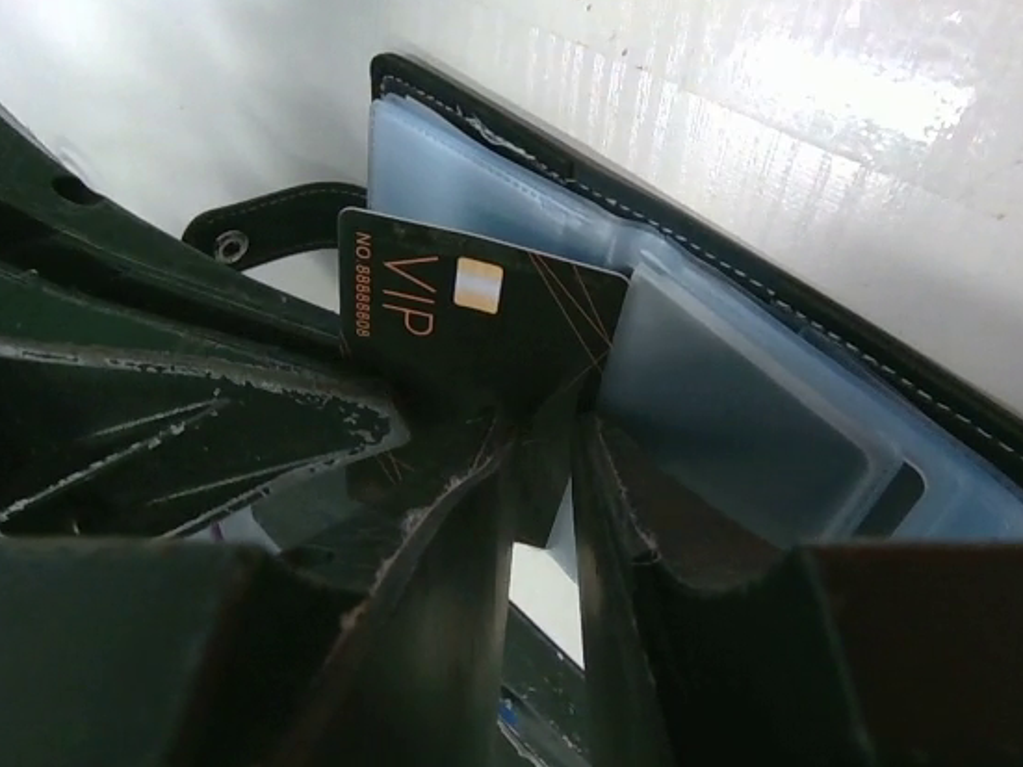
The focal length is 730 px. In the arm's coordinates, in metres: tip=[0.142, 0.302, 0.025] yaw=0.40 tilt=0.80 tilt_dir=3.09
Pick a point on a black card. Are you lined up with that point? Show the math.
Black card: at (472, 318)
Going straight down, the gripper lands at: (556, 414)
Error right in the image ≈ -0.014 m
Error up in the image ≈ 0.021 m
Image right, in the arm's axes = (cos(yaw), sin(yaw)) = (cos(0.40), sin(0.40)) = (0.921, 0.389)
Image up, in the arm's axes = (-sin(yaw), cos(yaw)) = (-0.389, 0.921)
Move = error right × image right + error up × image up = -0.014 × (0.921, 0.389) + 0.021 × (-0.389, 0.921) = (-0.021, 0.014) m
Target = tip + move = (0.142, 0.302) + (-0.021, 0.014) = (0.121, 0.316) m
Distance to move = √((-0.021)² + 0.014²) = 0.025 m
Lined up (within 0.02 m)? 0.025 ≥ 0.02, so no
